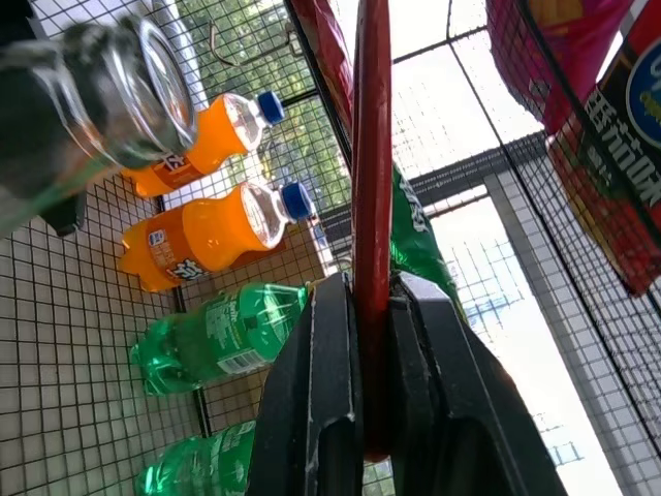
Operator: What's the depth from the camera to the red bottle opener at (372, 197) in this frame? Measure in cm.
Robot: 7.6 cm
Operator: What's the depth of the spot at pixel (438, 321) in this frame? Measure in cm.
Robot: 7.1 cm
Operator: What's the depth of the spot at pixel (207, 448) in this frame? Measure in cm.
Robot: 26.7 cm
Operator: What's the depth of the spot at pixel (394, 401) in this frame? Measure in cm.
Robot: 6.8 cm
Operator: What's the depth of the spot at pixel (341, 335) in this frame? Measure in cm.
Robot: 6.9 cm
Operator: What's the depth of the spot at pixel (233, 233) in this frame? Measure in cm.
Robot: 33.9 cm
